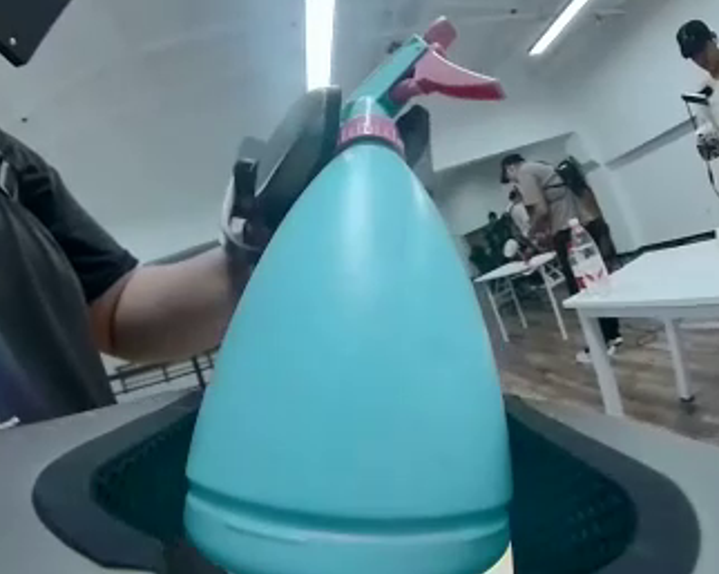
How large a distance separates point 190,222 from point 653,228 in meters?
8.199

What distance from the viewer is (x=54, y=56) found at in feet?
8.297

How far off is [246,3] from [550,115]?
5.824 metres

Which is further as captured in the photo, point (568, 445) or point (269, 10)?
point (269, 10)

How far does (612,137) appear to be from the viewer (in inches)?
201.24

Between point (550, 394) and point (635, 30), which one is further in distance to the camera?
point (635, 30)

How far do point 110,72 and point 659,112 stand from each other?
26.750ft

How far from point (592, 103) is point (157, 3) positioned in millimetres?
7200

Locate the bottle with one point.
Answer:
(347, 345)

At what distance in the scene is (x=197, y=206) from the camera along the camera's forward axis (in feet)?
15.938

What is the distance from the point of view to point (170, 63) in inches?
135.92

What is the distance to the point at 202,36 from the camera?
126.21 inches

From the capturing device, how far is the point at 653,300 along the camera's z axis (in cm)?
109.4

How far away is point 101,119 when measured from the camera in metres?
3.798

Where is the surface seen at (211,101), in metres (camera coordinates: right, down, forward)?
(-2.298, -2.778, 4.436)

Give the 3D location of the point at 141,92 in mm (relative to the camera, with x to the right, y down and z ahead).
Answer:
(-3063, -2602, 3725)

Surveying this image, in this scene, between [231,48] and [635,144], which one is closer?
[231,48]

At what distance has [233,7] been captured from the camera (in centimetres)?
292.2
